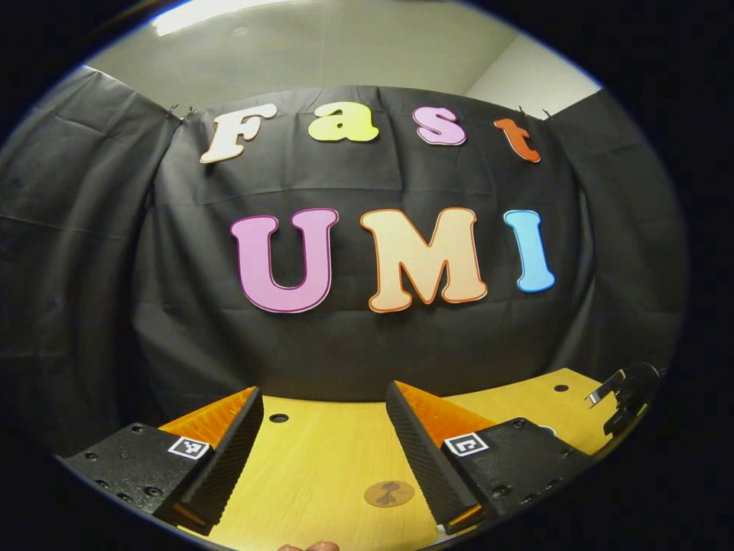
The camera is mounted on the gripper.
(1) Please tell me the depth of the spot at (401, 190) as seen from the camera. Answer in cm.
Solution: 64.9cm
(2) distance camera the spot at (369, 229)
Answer in cm.
Solution: 63.0cm
(3) If I'm looking through this camera, how far away is the spot at (433, 186)? Answer in cm.
Solution: 65.4cm
(4) Can you estimate how far the spot at (175, 252) is from the spot at (297, 374)? Answer in cm.
Solution: 56.7cm
(5) What is the distance between the camera and the spot at (446, 281)? Answer in cm.
Solution: 65.1cm
